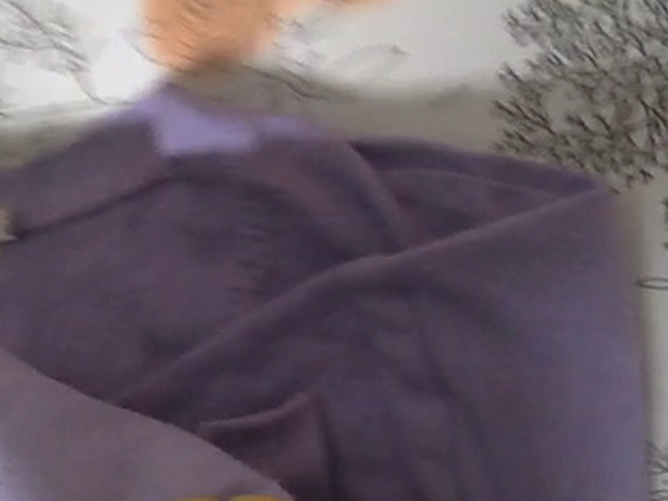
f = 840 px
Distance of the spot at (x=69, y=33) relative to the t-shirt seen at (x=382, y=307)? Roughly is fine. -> 125 mm.
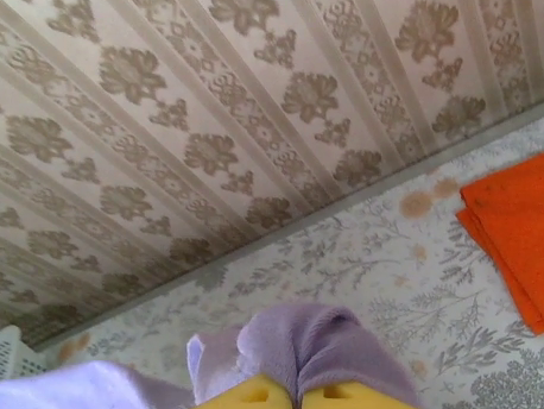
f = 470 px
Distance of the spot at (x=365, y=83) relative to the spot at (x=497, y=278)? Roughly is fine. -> 253 mm.
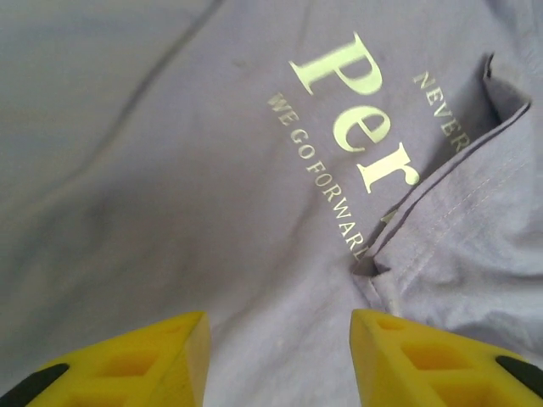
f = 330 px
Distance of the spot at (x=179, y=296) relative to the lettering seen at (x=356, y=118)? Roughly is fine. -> 133 mm.
